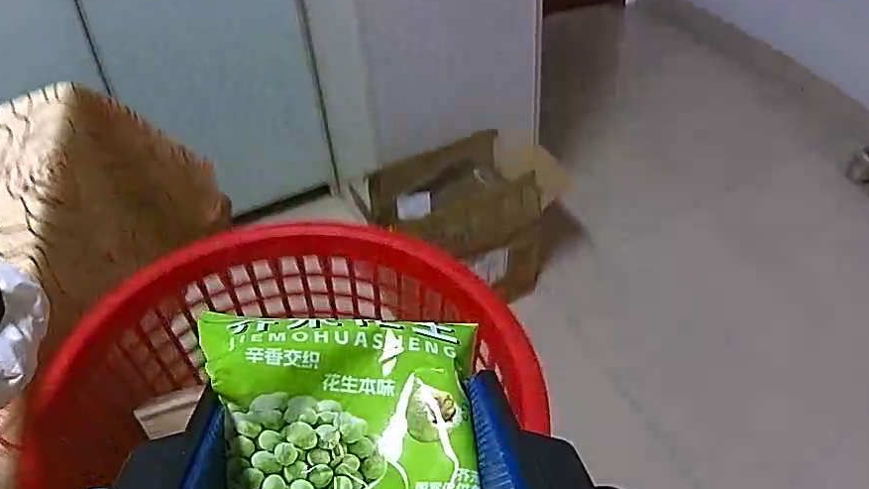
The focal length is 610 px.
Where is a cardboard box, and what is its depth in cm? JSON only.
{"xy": [478, 195], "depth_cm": 94.5}
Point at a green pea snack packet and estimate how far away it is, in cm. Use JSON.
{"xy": [351, 415], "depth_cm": 11.0}
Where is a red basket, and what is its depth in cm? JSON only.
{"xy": [131, 352], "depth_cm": 27.6}
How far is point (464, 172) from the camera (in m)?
1.041
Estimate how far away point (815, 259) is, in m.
1.036
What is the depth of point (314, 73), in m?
1.160
